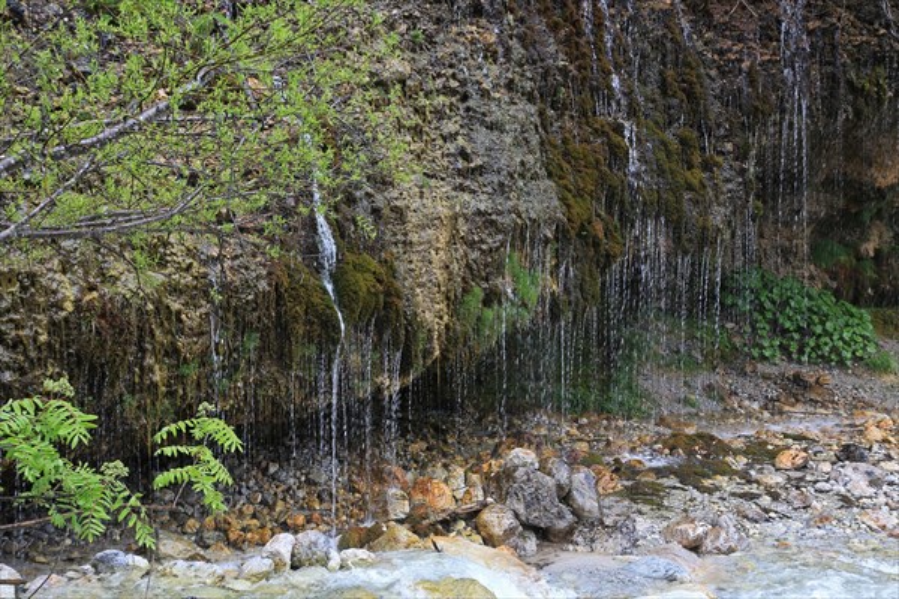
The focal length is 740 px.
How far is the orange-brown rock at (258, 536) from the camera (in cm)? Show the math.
Edges: (246, 541), (271, 531)
Physical size: about 23.5 cm
Apparent size = sqrt((271 - 246)^2 + (541 - 531)^2) = 27 px
Depth = focal length * physical size / apparent size = 740 * 23.5 / 27 = 644.1 cm
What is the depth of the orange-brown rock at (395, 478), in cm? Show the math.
Edges: (381, 476), (407, 476)
Physical size: about 27.4 cm
Apparent size = 407 - 381 = 26 px
Depth = focal length * physical size / apparent size = 740 * 27.4 / 26 = 779.8 cm
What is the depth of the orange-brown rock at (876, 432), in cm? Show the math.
Edges: (862, 433), (888, 433)
Physical size: about 34.3 cm
Apparent size = 888 - 862 = 26 px
Depth = focal length * physical size / apparent size = 740 * 34.3 / 26 = 976.2 cm
